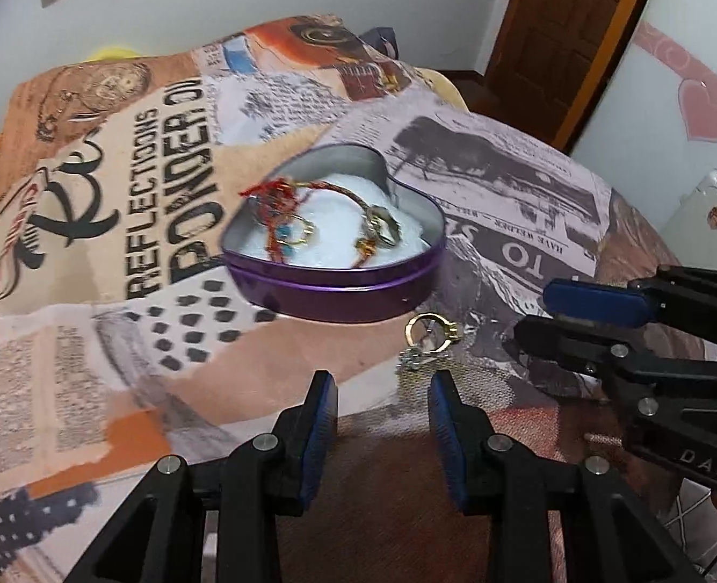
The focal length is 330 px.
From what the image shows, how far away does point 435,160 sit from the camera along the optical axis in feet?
0.735

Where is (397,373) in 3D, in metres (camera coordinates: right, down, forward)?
(0.016, 0.035, 0.137)

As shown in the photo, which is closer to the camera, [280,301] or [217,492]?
[217,492]

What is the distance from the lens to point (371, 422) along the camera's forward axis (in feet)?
0.406

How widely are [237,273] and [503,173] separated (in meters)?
0.195

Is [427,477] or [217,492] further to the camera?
[427,477]

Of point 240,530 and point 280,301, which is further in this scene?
point 280,301

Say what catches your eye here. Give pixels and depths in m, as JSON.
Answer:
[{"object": "purple heart tin", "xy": [341, 279], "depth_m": 0.127}]

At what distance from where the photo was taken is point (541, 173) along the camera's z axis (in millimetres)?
224

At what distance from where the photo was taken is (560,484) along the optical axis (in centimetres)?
5.8

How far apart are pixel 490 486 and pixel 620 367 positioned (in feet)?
0.203

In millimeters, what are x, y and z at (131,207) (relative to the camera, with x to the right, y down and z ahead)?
(-162, -60, 189)

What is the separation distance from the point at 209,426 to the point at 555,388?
0.492 ft

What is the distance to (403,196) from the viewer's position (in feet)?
0.521

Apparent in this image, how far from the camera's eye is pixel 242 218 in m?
0.148

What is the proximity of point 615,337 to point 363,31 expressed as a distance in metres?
1.730

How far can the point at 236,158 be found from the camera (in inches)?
8.47

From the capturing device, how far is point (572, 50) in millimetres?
1115
